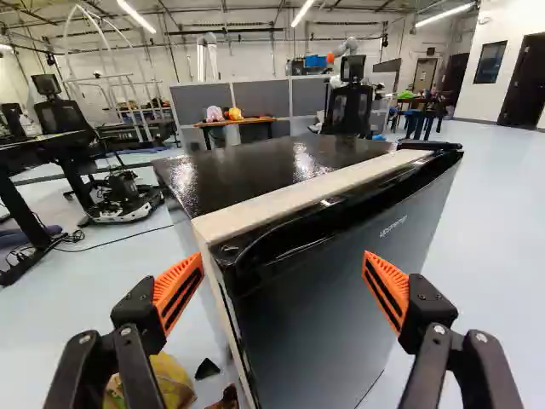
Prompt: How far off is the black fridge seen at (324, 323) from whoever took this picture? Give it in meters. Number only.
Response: 0.260

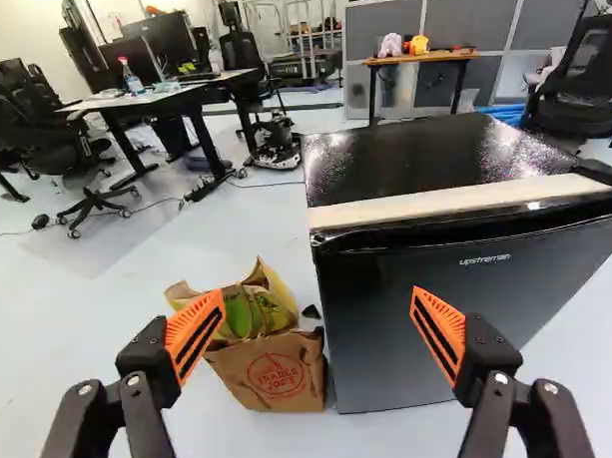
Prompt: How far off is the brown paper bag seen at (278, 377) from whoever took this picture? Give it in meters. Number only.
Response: 0.729

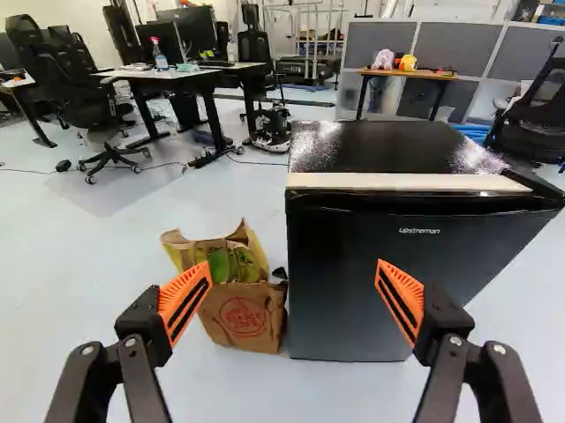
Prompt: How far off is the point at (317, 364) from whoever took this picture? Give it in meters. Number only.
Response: 0.843

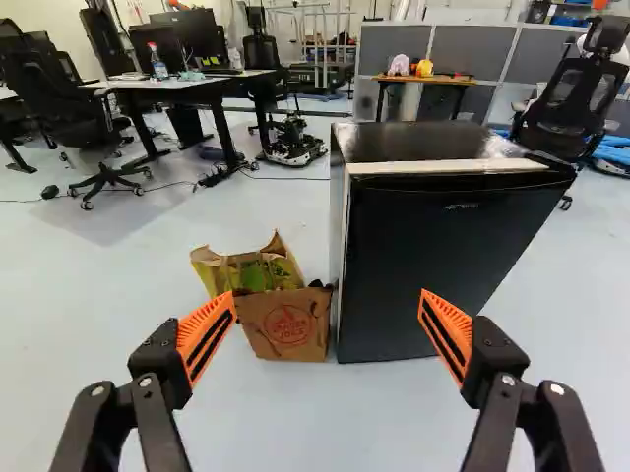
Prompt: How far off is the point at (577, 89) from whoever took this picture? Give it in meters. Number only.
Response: 1.369

